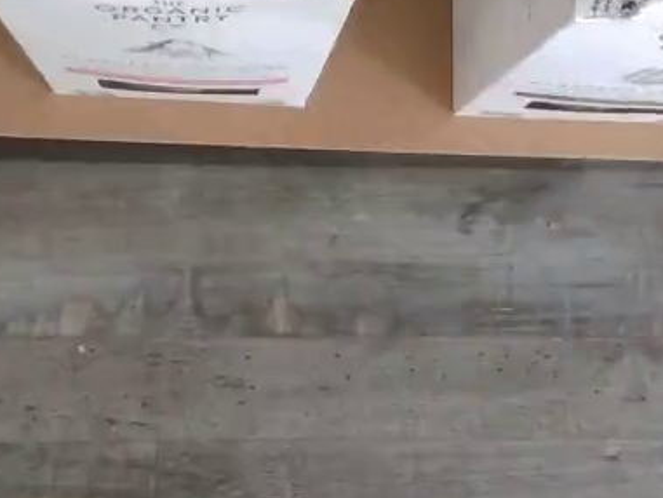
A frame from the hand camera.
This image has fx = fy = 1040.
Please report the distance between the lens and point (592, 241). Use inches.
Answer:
approximately 23.4 in
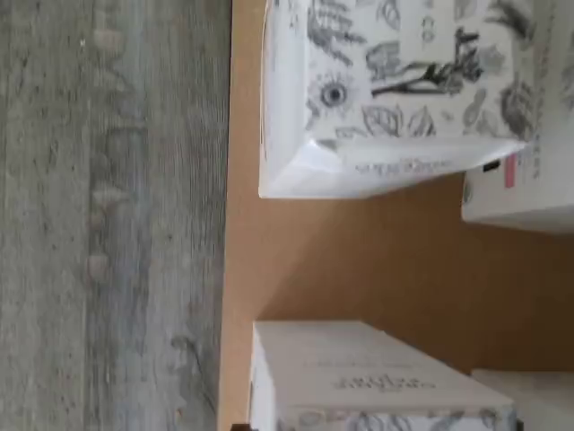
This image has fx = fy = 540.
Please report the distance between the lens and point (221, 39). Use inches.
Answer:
approximately 15.5 in
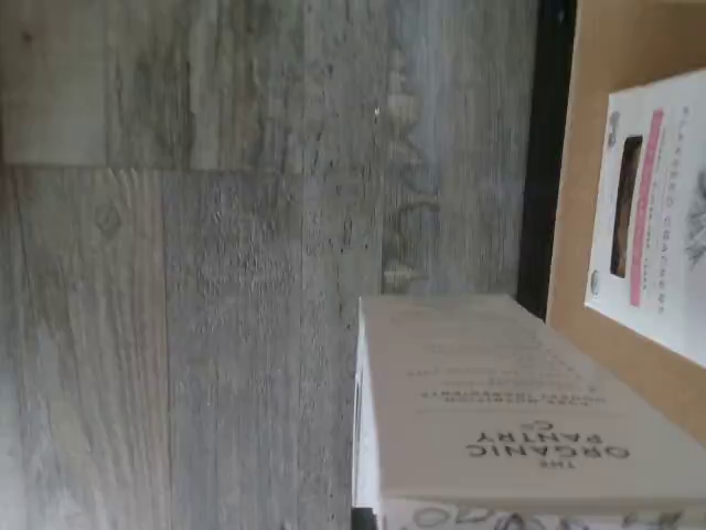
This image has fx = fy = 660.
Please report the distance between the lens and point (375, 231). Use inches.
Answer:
approximately 17.5 in
